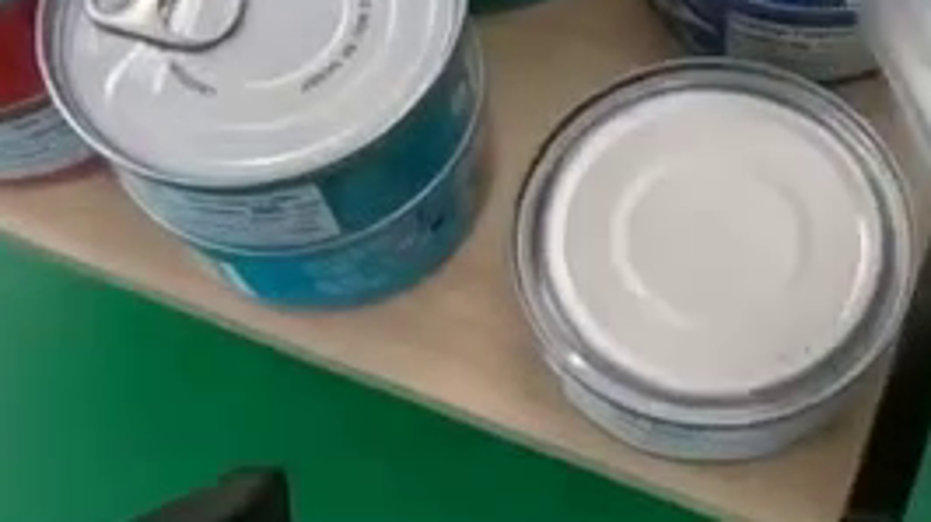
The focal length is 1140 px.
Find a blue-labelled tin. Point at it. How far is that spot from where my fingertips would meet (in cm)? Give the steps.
Where the fingertips would meet: at (724, 515), depth ≈ 11.0 cm
Blue-labelled tin: at (341, 275), depth ≈ 25.1 cm
Forward = object depth - fingertip depth = 25.1 - 11.0 = 14.1 cm
Right of the fingertips ≈ -7.1 cm
Down from the fingertips ≈ -2.8 cm
Straight-line distance = √(forward² + right² + down²) = √(14.1² + (-7.1)² + (-2.8)²) = 16.0 cm
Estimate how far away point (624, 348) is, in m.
0.206
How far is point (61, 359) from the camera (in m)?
0.424
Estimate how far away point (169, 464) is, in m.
0.408
